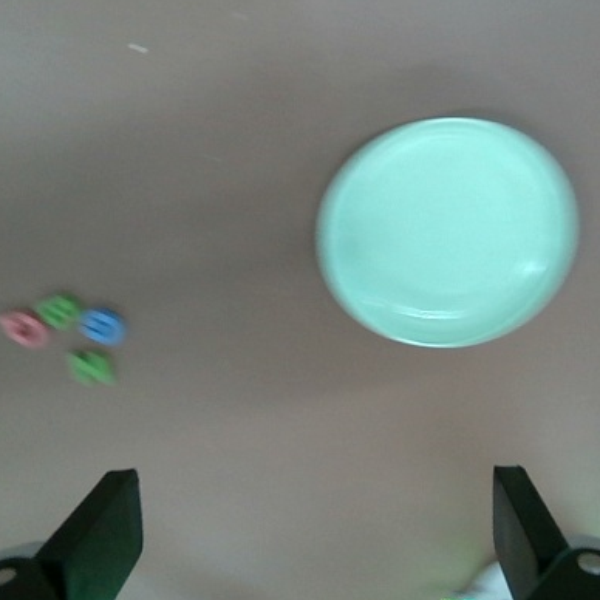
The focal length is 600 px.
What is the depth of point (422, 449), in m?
0.598
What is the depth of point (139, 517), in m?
0.153
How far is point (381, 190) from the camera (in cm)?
48.6
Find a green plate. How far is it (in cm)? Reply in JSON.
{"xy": [450, 226], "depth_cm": 49.7}
